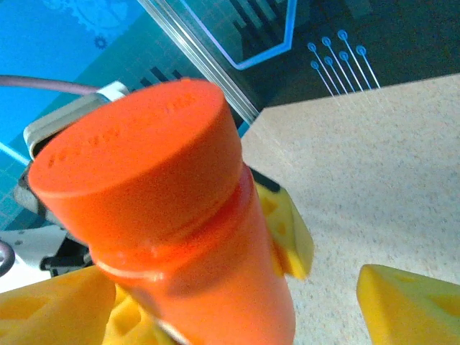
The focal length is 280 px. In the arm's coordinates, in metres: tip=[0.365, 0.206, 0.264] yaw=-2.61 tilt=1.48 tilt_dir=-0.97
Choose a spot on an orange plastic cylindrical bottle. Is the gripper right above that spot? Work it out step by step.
Orange plastic cylindrical bottle: at (147, 179)
Going straight down, the gripper lands at: (235, 279)
Gap right in the picture ≈ 0.020 m, ignoring height (the point only appears left of the landing spot because of the viewpoint)
Gap up in the picture ≈ -0.016 m, ignoring height (the point only appears above the landing spot because of the viewpoint)
Picture right, in the arm's axes = (cos(yaw), sin(yaw)) = (cos(-2.61), sin(-2.61)) = (-0.862, -0.507)
Picture up, in the arm's axes = (-sin(yaw), cos(yaw)) = (0.507, -0.862)
Move = gap right × picture right + gap up × picture up = 0.020 × (-0.862, -0.507) + (-0.016) × (0.507, -0.862) = (-0.025, 0.004) m
New position = tip + move = (0.365, 0.206) + (-0.025, 0.004) = (0.340, 0.210) m
Distance to move = √((-0.025)² + 0.004²) = 0.025 m
Lined up (within 0.02 m)? 0.025 ≥ 0.02, so no
